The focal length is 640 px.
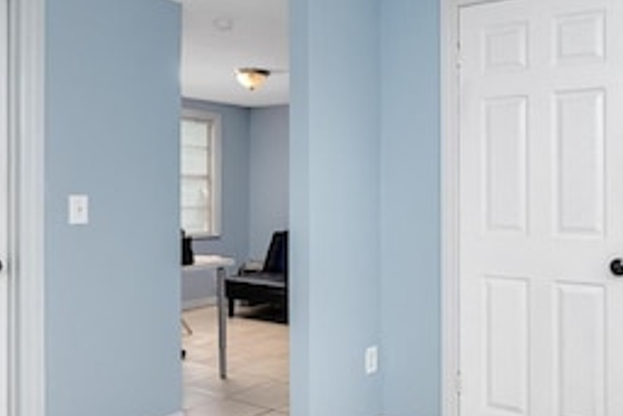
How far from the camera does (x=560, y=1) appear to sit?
270 centimetres

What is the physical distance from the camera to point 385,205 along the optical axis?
3.37m

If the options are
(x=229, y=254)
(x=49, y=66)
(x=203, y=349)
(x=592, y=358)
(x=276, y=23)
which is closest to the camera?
(x=592, y=358)

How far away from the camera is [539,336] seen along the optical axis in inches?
111

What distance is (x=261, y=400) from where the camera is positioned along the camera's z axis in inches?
162

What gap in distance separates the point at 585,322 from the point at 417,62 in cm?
152

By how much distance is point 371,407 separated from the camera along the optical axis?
3.33 meters

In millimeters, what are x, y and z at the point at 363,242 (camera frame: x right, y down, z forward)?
(297, 176, 3302)

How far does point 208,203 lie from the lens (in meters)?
7.79

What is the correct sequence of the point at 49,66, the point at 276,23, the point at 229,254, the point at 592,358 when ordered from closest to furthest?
the point at 592,358, the point at 49,66, the point at 276,23, the point at 229,254

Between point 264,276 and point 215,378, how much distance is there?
5.95 feet

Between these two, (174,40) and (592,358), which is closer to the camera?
(592,358)

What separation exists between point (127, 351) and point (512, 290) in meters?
1.94

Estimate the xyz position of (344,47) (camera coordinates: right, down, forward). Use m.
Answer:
(0.19, -0.79, 3.18)

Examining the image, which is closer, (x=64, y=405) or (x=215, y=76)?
(x=64, y=405)

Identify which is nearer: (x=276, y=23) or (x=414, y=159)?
(x=414, y=159)

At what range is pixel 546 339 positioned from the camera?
9.14 ft

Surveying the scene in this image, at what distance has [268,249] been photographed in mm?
7420

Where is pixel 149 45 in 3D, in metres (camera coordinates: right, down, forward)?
(-0.80, -0.85, 3.54)

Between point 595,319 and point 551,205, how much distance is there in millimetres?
540

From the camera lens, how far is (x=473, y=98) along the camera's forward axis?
9.86 ft

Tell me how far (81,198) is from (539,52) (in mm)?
2248

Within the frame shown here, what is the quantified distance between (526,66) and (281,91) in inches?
171
